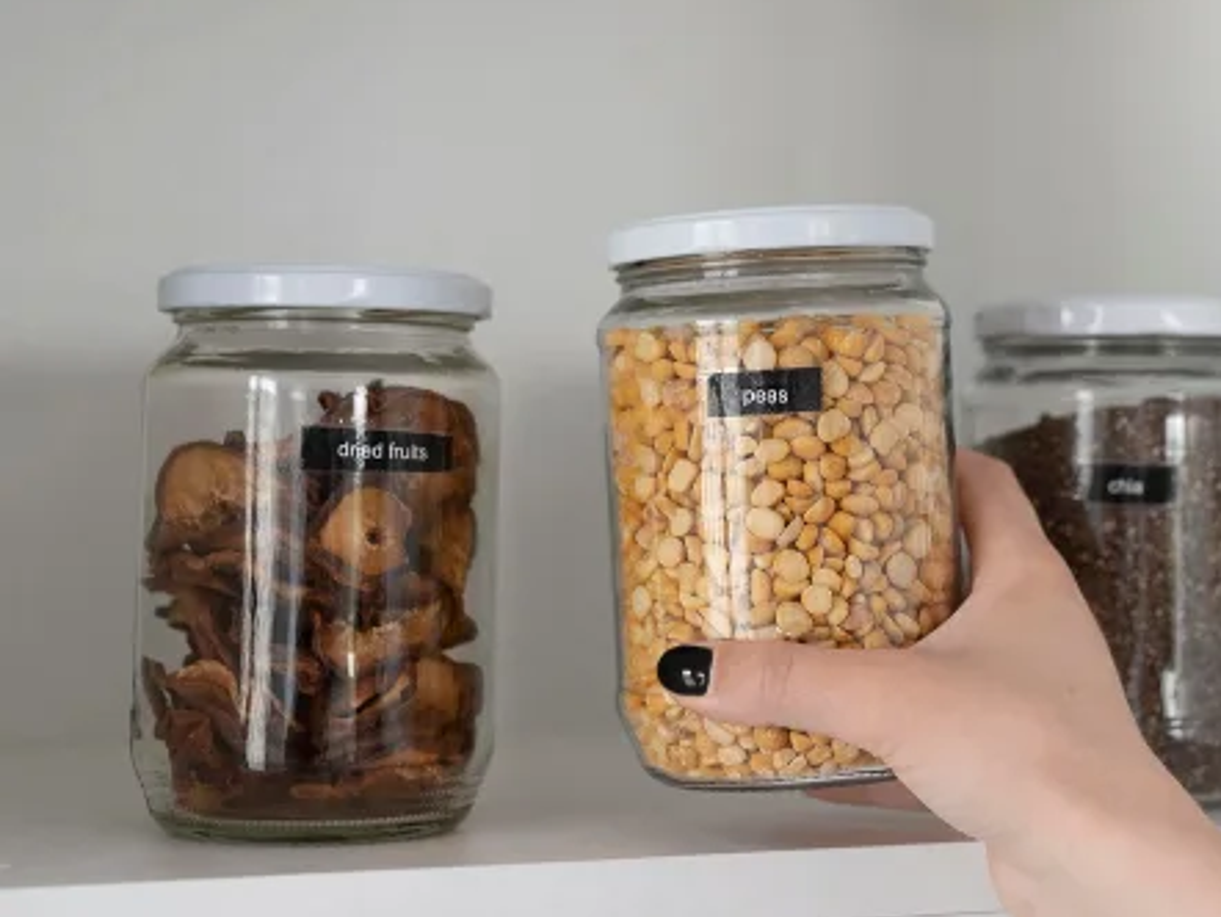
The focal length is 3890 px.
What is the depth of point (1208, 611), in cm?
105.6
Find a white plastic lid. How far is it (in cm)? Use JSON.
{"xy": [327, 291], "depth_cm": 97.4}
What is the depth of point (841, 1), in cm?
129.8
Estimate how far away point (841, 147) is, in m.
1.29
